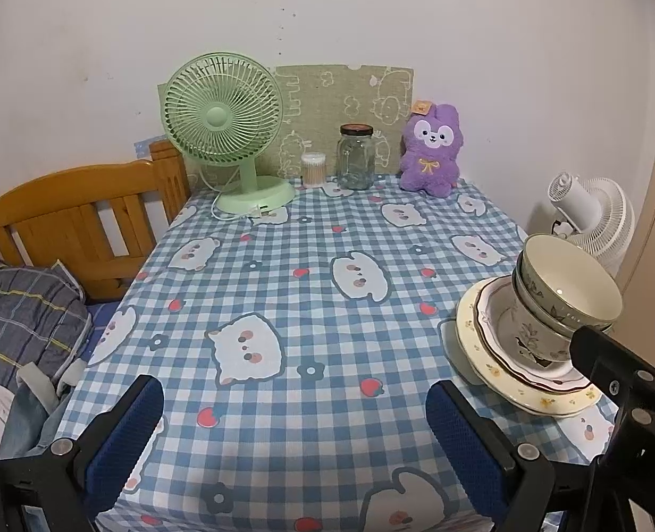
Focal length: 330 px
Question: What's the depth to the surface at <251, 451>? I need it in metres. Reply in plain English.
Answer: 0.250 m or so.

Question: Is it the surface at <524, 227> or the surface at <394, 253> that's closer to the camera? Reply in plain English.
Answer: The surface at <394, 253> is nearer.

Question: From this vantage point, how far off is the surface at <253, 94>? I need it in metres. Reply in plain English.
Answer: About 0.468 m.

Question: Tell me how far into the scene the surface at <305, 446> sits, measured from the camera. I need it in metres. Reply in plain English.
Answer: The depth is 0.256 m.

